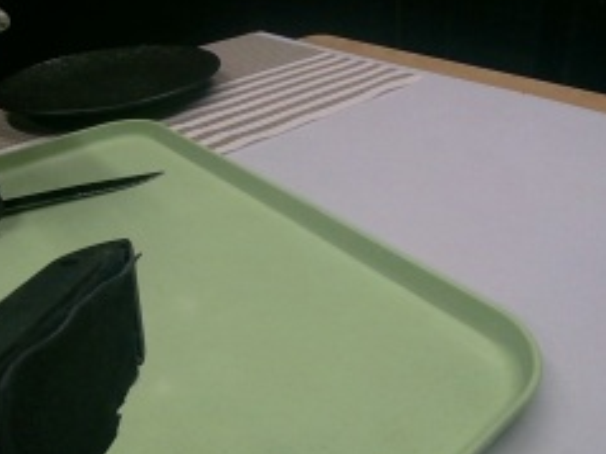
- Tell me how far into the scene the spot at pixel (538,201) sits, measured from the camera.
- 319 millimeters
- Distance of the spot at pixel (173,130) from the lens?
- 419 millimeters
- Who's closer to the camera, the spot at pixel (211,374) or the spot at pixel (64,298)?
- the spot at pixel (64,298)
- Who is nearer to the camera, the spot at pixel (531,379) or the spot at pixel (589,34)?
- the spot at pixel (531,379)
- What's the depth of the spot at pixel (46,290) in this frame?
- 72 millimeters
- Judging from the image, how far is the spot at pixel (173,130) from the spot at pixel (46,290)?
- 361 millimeters
